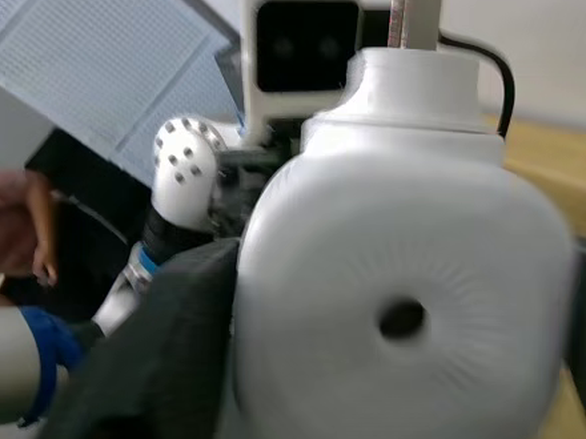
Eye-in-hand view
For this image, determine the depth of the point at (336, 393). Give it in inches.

The point at (336, 393) sits about 3.5 in away.

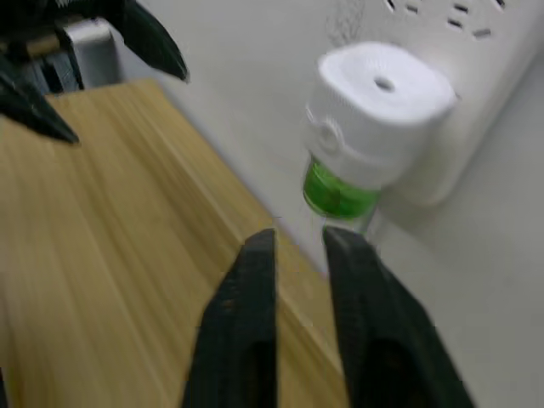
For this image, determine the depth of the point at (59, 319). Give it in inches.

The point at (59, 319) sits about 11.5 in away.

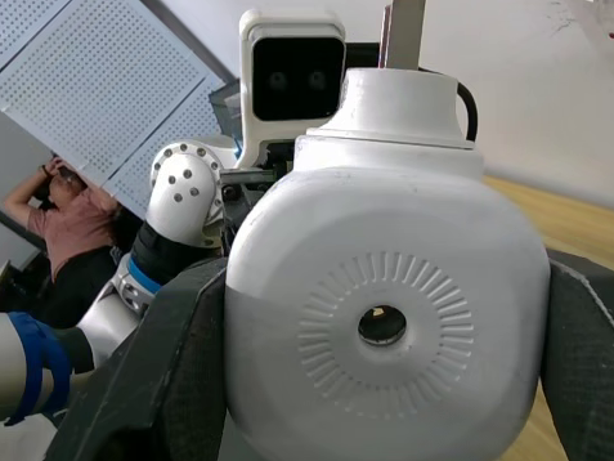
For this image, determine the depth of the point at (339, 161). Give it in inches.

The point at (339, 161) sits about 3.6 in away.

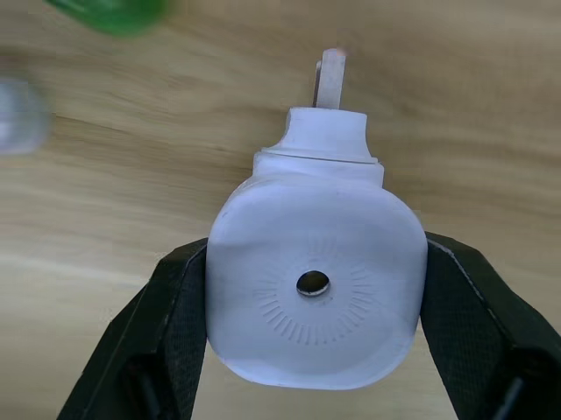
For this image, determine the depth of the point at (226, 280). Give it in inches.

The point at (226, 280) sits about 3.3 in away.

